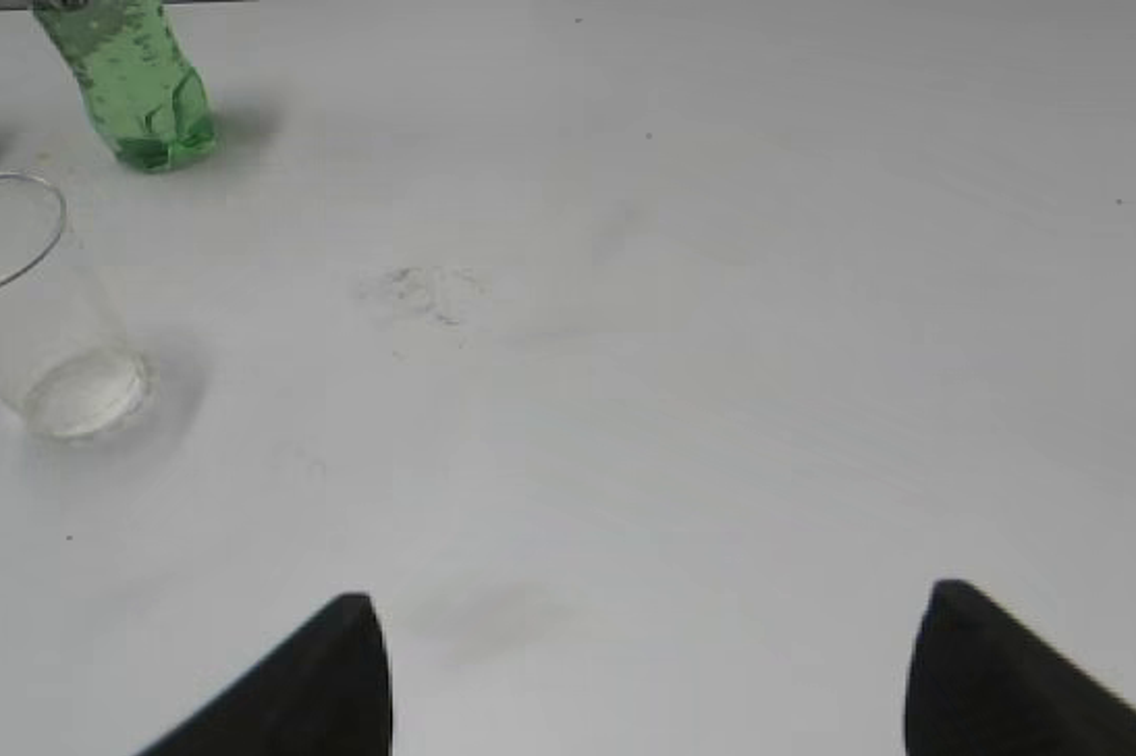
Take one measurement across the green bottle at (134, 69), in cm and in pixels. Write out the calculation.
Physical size ≈ 5.3 cm
Edge pixels: (83, 97), (177, 47)
Apparent size = √((177 − 83)² + (97 − 47)²) = 106 px
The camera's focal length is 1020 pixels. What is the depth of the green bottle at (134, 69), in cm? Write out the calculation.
Depth = focal length × physical size / apparent size = 1020 × 5.3 / 106 = 51.0 cm
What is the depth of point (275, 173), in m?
0.548
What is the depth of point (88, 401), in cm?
43.5
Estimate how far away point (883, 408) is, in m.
0.430
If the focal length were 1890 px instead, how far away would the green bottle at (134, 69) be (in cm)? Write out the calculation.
Depth = focal length × physical size / apparent size = 1890 × 5.3 / 106 = 94.5 cm
